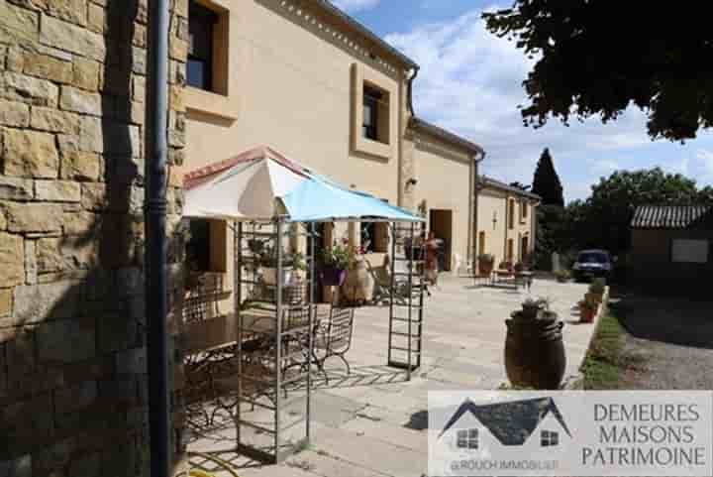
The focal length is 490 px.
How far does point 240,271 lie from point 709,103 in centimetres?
341

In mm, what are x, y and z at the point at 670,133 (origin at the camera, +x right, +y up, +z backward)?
(1608, 537, -2521)

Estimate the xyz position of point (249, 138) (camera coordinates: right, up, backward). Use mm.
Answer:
(-1770, 1648, -8125)

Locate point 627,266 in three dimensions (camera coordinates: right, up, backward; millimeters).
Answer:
(12881, -1319, -23453)

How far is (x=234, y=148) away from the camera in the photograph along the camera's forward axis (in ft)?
25.6

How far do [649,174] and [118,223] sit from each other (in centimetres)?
3685

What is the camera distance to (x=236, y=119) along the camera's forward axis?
7824 millimetres

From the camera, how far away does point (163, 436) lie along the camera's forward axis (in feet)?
9.14

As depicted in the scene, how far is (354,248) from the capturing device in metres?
11.3

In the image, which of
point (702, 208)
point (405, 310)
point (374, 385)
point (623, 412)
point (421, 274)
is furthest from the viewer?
point (702, 208)

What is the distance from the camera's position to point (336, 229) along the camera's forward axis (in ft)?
36.6

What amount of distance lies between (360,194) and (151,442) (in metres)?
3.14

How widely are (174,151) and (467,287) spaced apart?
45.5ft

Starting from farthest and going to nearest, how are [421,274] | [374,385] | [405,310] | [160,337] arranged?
[405,310]
[421,274]
[374,385]
[160,337]

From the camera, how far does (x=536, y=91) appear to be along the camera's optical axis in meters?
2.41

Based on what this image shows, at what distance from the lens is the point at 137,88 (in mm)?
2844

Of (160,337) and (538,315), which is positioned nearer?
(160,337)

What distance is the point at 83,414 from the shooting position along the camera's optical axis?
8.68 feet

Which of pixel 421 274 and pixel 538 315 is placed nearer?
pixel 538 315

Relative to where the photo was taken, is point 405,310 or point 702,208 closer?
point 405,310

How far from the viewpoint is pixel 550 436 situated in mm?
3740

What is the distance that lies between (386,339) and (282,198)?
4.85m

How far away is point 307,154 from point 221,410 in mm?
5817
